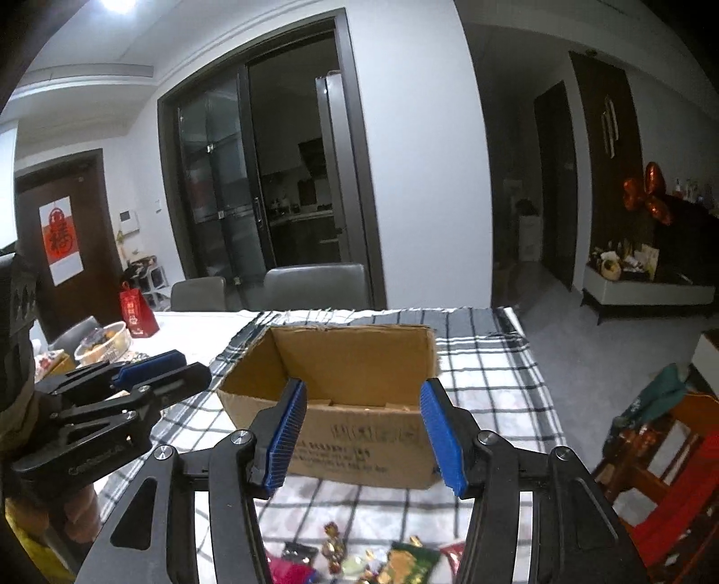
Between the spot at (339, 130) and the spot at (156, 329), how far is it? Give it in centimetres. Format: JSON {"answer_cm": 136.7}
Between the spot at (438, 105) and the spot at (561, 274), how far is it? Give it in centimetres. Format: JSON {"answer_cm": 228.9}
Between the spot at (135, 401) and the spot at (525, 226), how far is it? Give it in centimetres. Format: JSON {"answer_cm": 356.4}
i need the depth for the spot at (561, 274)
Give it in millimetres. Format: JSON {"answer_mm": 2385}
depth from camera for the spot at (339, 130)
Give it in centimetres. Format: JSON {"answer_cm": 134.2}
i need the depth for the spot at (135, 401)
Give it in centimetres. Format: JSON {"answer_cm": 9.5}
